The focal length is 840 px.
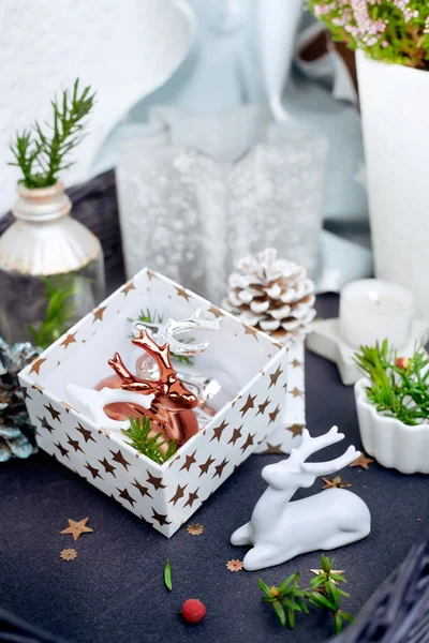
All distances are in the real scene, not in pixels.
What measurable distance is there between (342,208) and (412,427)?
1.20ft

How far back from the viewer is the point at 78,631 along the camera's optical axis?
0.58 m

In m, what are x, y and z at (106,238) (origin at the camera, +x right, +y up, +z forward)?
(-0.12, 0.09, 0.94)

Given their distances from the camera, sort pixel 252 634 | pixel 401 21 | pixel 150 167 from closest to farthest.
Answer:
1. pixel 252 634
2. pixel 401 21
3. pixel 150 167

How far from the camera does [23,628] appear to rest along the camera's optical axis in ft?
1.52

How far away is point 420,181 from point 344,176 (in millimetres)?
184

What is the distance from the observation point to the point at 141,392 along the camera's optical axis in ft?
2.09

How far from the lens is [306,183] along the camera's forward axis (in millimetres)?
877

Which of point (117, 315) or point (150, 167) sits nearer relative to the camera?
point (117, 315)

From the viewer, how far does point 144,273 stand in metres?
0.74

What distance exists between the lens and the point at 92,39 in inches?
33.9

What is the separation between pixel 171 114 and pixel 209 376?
31 cm

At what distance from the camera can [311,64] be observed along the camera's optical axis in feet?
3.22

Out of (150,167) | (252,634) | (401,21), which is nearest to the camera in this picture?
(252,634)

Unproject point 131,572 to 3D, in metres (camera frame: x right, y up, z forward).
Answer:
(-0.06, -0.19, 0.62)

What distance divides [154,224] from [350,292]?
0.22 meters

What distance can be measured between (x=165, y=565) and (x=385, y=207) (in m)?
0.41

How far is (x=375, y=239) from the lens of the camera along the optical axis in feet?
2.85

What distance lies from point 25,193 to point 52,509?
0.88 feet

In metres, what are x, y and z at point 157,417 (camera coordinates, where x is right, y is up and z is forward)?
(-0.04, -0.07, 0.64)

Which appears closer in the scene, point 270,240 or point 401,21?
point 401,21

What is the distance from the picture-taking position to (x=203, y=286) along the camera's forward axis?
911 millimetres
